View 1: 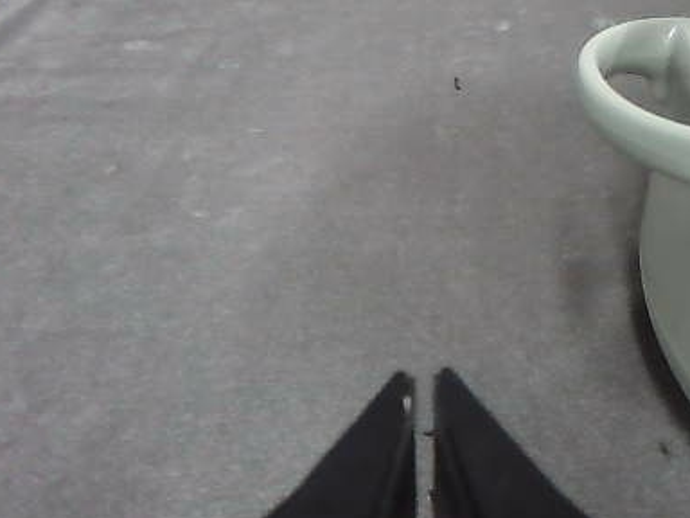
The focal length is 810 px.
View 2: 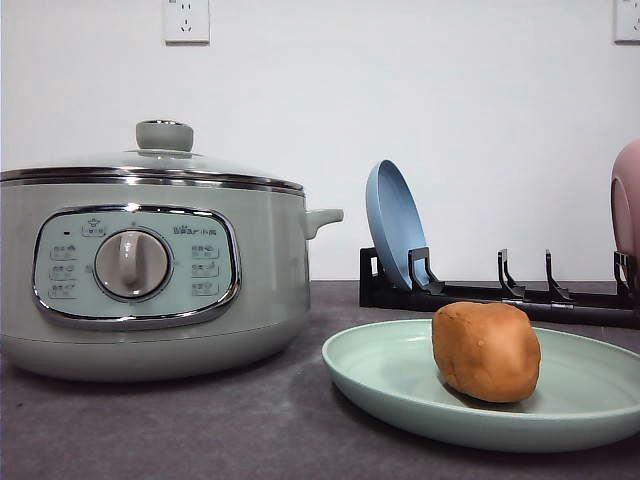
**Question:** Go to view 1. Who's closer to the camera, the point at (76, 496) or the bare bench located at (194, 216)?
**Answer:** the point at (76, 496)

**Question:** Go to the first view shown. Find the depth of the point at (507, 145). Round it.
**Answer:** 41 cm

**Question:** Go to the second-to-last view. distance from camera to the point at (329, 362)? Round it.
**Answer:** 30 cm

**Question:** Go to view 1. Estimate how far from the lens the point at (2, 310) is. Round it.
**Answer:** 34 cm

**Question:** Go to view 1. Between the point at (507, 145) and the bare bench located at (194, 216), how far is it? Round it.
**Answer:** 16 cm

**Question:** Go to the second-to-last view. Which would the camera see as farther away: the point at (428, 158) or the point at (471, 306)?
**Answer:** the point at (428, 158)

